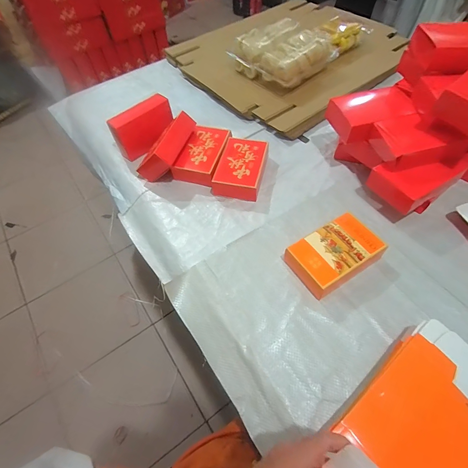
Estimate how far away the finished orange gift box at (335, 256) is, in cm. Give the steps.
Opposite edges: (298, 278), (369, 229)
Physical size ≈ 15.8 cm
Size in the image = sqrt((369 - 298)^2 + (278 - 229)^2) = 86 px
Focal length ≈ 290 px
Distance from the camera = focal length * physical size / size in the image = 290 * 15.8 / 86 = 53.3 cm
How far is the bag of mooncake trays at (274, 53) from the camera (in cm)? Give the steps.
Opposite edges: (226, 53), (334, 53)
Physical size ≈ 31.2 cm
Size in the image = 334 - 226 = 108 px
Distance from the camera = focal length * physical size / size in the image = 290 * 31.2 / 108 = 83.8 cm
